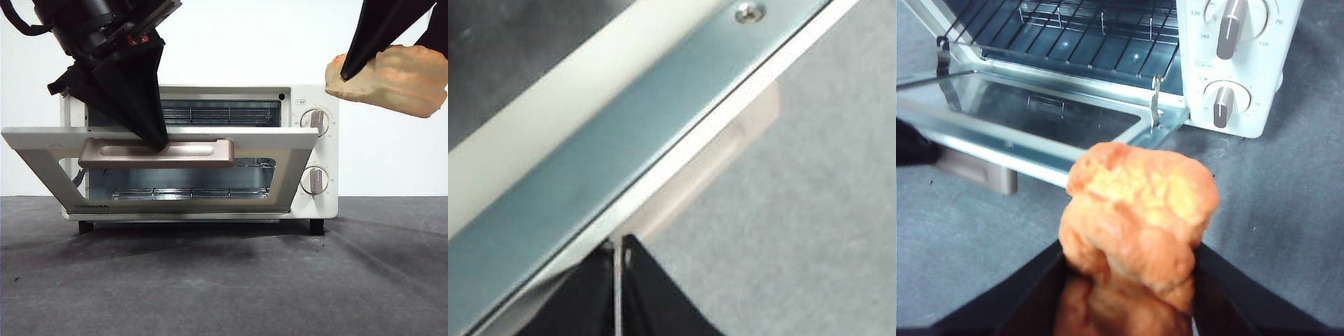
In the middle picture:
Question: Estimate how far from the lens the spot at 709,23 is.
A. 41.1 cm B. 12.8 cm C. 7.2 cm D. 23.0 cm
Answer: B.

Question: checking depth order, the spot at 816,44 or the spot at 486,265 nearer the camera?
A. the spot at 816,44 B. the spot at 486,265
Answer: B.

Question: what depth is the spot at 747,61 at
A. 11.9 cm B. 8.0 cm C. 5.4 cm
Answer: A.

